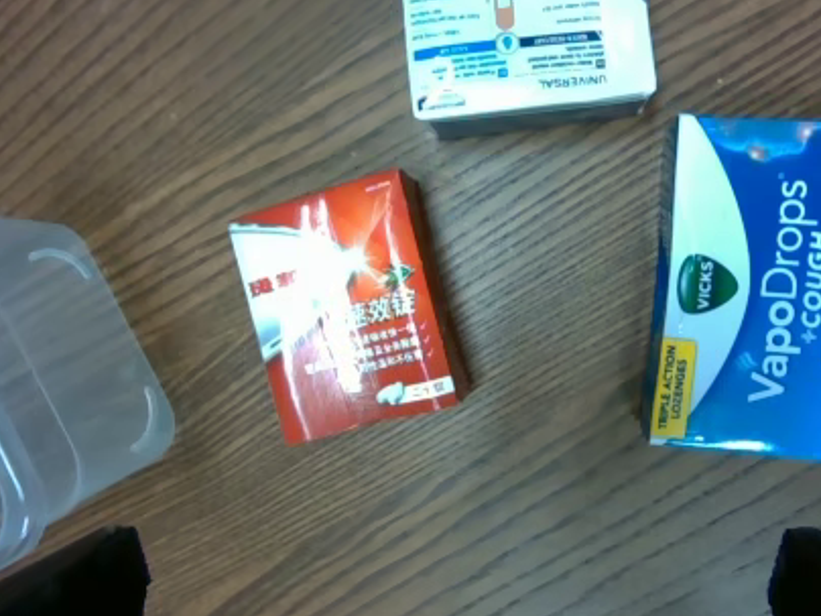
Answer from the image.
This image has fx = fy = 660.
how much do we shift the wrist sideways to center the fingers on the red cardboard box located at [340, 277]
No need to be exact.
4 cm left.

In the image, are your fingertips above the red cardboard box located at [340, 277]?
No.

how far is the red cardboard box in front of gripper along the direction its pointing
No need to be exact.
15 cm.

